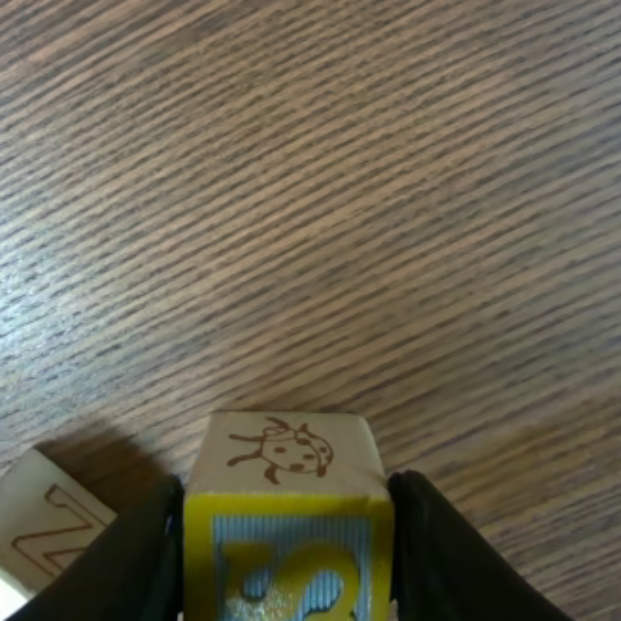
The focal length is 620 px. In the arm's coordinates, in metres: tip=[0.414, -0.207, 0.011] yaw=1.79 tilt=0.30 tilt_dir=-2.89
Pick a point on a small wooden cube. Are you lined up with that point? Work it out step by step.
Small wooden cube: pixel (287, 501)
Where the gripper would land: (287, 505)
Offset right in the picture ≈ 0.000 m
Offset up in the picture ≈ 0.006 m
Picture right, in the arm's axes = (cos(yaw), sin(yaw)) = (cos(1.79), sin(1.79)) = (-0.217, 0.976)
Picture up, in the arm's axes = (-sin(yaw), cos(yaw)) = (-0.976, -0.217)
Move = offset right × picture right + offset up × picture up = 0.000 × (-0.217, 0.976) + 0.006 × (-0.976, -0.217) = (-0.006, -0.001) m
Goal = tip + move = (0.414, -0.207) + (-0.006, -0.001) = (0.408, -0.208) m
Length of the move = √((-0.006)² + (-0.001)²) = 0.006 m
Lined up (within 0.02 m)? 0.006 < 0.02, so yes
